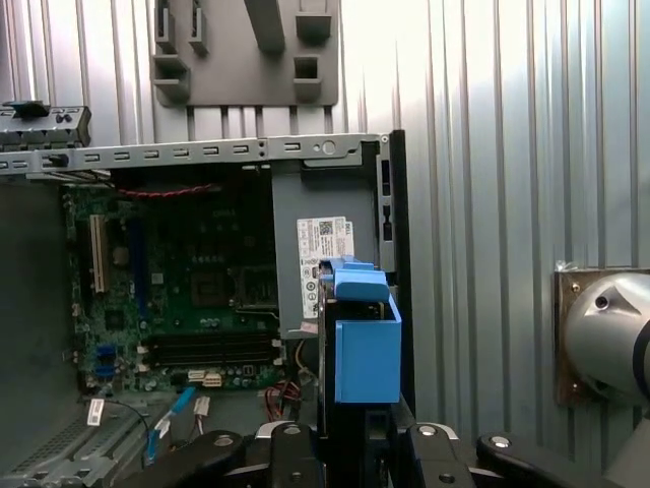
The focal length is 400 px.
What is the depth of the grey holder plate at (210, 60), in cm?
44.8
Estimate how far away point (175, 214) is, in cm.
44.6
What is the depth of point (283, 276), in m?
0.312
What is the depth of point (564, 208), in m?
0.472
